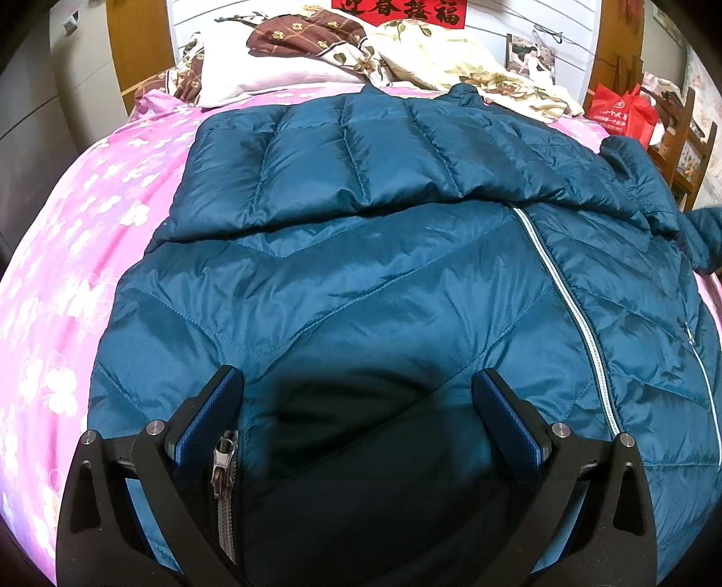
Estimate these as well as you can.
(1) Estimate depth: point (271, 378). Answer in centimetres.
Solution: ~10.6 centimetres.
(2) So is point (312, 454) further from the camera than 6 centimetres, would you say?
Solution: Yes.
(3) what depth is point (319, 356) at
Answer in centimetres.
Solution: ~10.8 centimetres.
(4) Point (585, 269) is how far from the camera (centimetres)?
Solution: ~13.5 centimetres.
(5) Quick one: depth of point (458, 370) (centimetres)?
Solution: ~10.7 centimetres.
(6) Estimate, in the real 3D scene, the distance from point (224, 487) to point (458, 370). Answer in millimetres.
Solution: ~103 millimetres.
